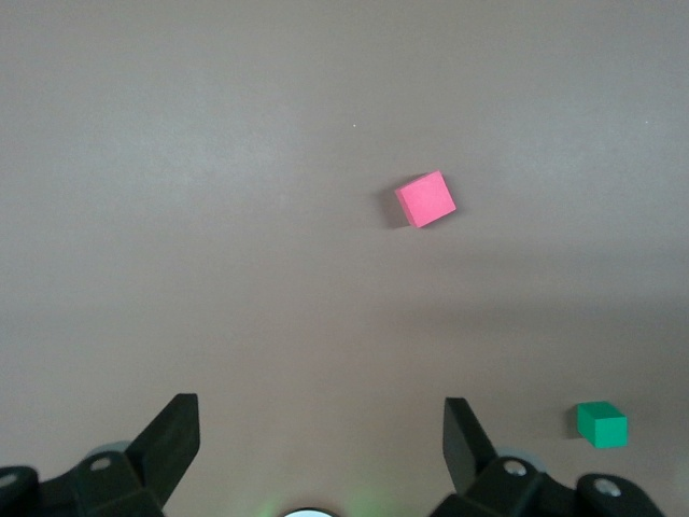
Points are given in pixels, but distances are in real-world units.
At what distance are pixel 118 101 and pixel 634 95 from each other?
0.751 m

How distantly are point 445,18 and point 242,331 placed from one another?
0.548 metres

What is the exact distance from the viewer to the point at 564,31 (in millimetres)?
591

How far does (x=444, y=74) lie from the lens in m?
0.598

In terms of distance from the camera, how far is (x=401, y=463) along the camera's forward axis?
693 mm

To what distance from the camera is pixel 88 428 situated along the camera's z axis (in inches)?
26.59

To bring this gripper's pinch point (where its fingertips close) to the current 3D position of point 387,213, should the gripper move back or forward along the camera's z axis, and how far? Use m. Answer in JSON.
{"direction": "forward", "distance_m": 0.464}

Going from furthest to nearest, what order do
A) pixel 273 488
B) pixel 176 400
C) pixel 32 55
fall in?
pixel 273 488, pixel 32 55, pixel 176 400

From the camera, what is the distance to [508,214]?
631 mm

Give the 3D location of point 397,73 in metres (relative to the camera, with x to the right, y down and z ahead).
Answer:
(0.072, -0.272, 0.597)

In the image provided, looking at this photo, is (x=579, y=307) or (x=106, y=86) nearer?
(x=106, y=86)

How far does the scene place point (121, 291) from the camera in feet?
2.103

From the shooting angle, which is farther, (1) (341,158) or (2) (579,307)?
(2) (579,307)

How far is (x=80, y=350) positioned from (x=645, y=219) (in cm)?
90.5

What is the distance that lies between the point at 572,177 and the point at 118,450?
0.673 metres

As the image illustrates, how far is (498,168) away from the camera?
2.035ft

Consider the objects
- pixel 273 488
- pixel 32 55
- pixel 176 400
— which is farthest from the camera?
pixel 273 488

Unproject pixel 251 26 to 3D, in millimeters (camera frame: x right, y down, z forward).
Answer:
(-136, -334, 584)

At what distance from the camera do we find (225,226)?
62.8 centimetres

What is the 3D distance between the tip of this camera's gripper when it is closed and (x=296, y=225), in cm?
48.4

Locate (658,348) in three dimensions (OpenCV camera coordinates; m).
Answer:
(0.502, 0.138, 0.668)

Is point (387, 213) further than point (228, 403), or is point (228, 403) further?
point (228, 403)

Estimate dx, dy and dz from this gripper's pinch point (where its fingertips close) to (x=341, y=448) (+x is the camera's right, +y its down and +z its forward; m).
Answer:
(0.000, 0.244, 0.523)

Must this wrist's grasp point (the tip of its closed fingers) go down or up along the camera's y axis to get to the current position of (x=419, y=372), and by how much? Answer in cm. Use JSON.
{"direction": "down", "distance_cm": 11.2}

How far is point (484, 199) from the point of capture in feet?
2.058

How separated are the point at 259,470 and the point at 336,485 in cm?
13.0

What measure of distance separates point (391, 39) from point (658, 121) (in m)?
0.413
